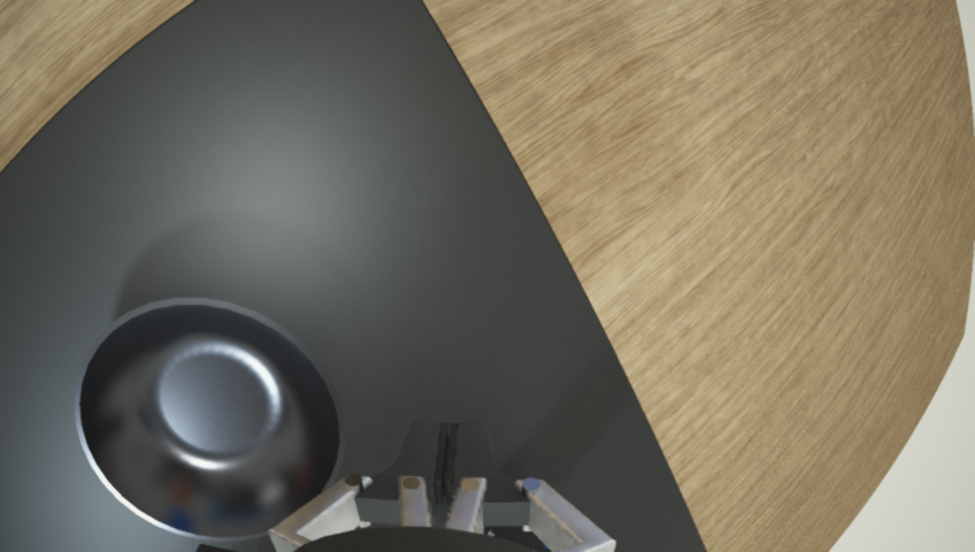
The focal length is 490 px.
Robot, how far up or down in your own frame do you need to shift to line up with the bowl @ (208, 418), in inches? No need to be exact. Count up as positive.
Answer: -2
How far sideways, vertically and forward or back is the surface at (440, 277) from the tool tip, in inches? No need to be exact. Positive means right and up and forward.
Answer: +0, +0, +5
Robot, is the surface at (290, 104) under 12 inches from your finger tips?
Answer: yes
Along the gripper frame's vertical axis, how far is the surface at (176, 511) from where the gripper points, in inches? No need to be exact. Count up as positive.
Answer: -3
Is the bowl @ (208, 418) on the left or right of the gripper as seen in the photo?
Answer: left
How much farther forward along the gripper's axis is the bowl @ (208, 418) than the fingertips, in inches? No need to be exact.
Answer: 2
